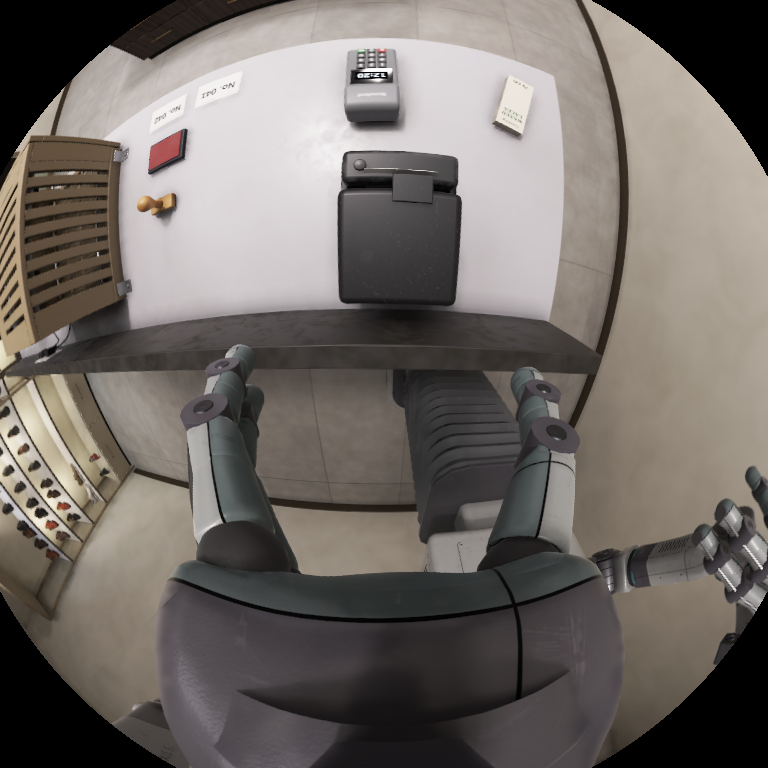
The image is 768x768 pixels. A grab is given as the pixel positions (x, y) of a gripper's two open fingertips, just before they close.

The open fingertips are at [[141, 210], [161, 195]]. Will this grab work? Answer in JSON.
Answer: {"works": true}

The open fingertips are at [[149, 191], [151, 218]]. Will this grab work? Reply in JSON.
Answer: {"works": true}

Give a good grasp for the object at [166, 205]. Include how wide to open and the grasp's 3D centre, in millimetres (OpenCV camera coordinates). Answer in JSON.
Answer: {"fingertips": [[150, 189], [151, 219]], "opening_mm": 63, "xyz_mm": [-418, -322, 256]}

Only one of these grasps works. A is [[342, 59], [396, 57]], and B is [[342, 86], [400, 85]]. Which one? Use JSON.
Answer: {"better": "B", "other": "off_balance"}

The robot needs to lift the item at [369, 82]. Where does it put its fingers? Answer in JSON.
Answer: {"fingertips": [[343, 84], [400, 82]]}

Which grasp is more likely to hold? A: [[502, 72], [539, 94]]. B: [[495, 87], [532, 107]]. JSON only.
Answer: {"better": "B", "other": "slips"}

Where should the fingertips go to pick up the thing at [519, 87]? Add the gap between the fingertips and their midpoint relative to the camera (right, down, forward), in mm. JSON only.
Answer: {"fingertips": [[493, 96], [529, 115]], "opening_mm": 72, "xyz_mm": [220, -477, 226]}

